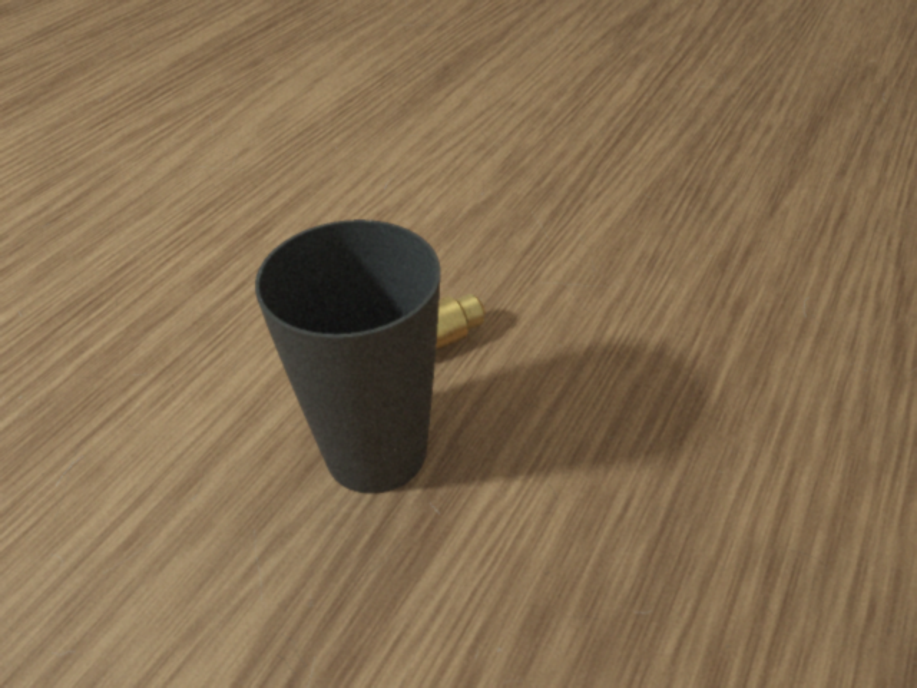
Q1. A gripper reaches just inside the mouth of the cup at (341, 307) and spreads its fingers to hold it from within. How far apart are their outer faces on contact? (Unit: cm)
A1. 6.3

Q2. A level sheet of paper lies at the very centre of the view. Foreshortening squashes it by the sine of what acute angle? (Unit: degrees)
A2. 44

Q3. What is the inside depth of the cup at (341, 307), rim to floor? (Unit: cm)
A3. 9.8

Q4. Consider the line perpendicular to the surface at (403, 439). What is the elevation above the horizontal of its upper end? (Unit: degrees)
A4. 6

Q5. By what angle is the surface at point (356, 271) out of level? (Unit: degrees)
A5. 85

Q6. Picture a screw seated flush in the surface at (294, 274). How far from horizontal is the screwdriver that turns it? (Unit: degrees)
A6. 5

